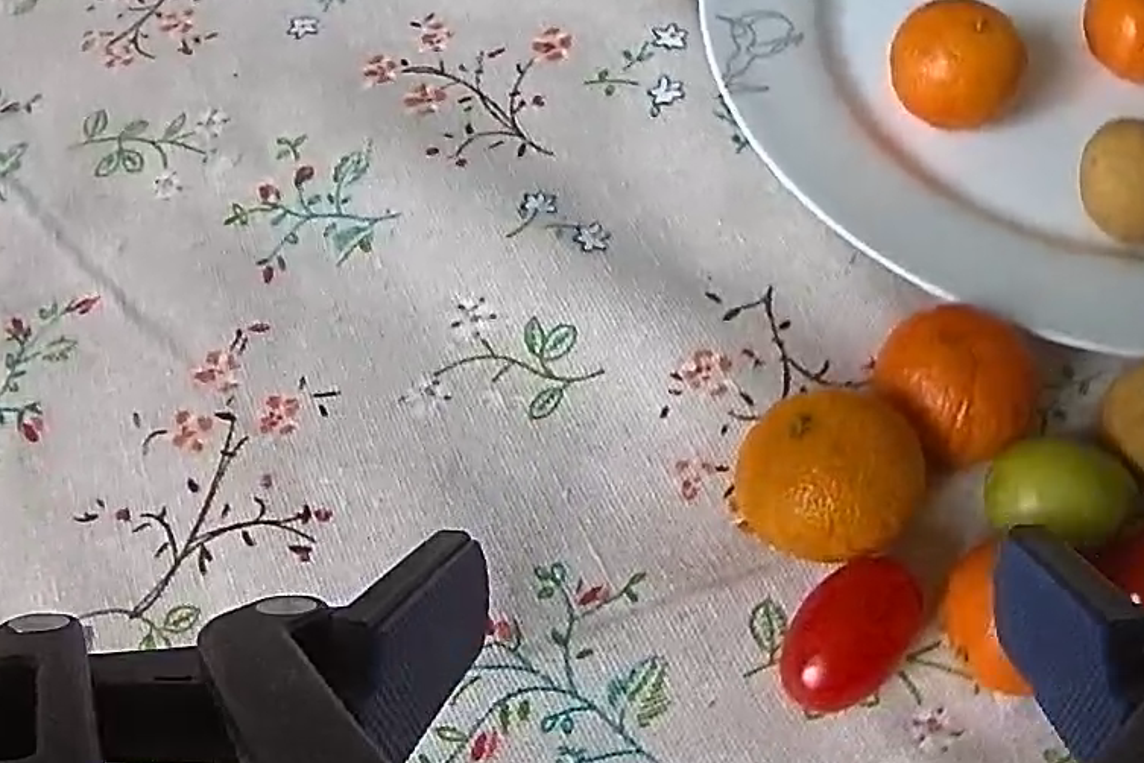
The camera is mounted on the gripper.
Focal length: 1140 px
Starting from the middle of the photo, should the arm slide left or right to avoid the red tomato near (856, 623)? Answer: left
Turning the picture 90 degrees clockwise into portrait, which half would hold the red tomato near (856, 623), the top or bottom? Answer: bottom
